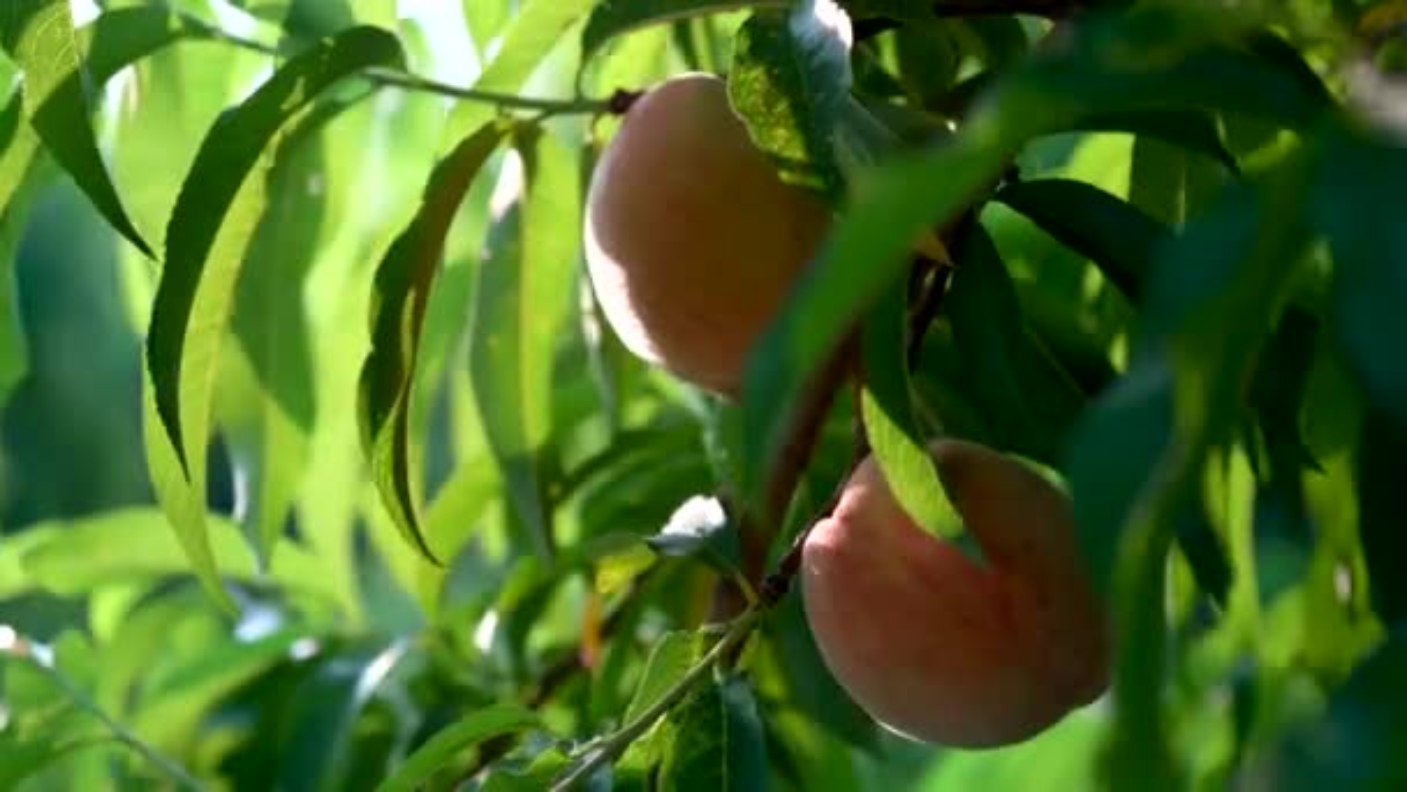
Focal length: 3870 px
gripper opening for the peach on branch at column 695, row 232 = 66 mm.
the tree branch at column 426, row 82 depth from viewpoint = 904 mm.
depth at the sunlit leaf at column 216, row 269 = 871 mm.
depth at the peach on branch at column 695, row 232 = 799 mm.
